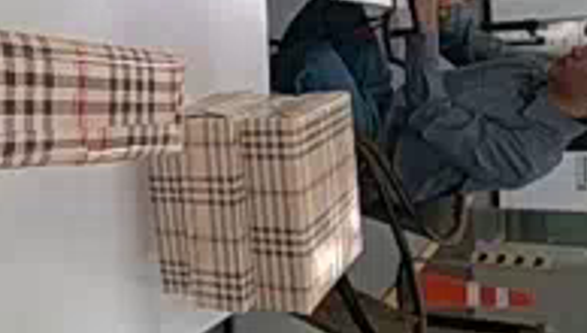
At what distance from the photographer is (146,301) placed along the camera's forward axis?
38.6 centimetres

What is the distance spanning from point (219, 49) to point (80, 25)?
0.515ft

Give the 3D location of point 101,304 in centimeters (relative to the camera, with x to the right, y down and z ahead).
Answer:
(-10.2, 7.3, 34.7)

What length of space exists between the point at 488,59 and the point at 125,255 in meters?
1.76

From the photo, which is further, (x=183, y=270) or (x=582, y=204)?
(x=582, y=204)

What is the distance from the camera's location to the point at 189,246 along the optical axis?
14.80 inches

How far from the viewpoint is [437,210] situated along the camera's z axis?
2008mm

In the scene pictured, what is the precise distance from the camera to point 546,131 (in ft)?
5.76

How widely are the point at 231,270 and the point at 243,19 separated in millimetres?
220

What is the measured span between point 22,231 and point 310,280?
15.1cm

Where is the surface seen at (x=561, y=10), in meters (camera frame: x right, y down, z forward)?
(3.813, -2.289, 10.048)

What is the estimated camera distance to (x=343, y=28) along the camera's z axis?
1.81m

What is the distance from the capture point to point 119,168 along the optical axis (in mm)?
356

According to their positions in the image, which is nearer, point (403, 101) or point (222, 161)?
point (222, 161)

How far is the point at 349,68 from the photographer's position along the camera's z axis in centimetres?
184.1

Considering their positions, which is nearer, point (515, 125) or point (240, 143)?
point (240, 143)

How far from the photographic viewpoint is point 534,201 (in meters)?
10.61

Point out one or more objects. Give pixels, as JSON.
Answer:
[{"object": "plaid box", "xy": [46, 98]}]
